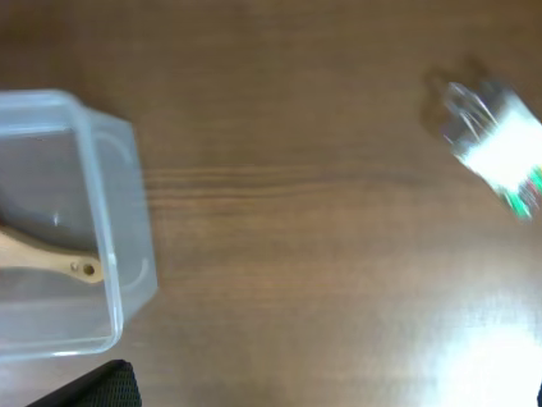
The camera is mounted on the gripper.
(1) If a vertical line through the gripper splits the frame and I delete the piece lacking the wooden tool handle, is it the left or right piece that gets deleted?
(a) left (b) right
Solution: b
(2) To keep the wooden tool handle in view, which half of the photo should you cover, the left or right?
(a) right (b) left
Solution: a
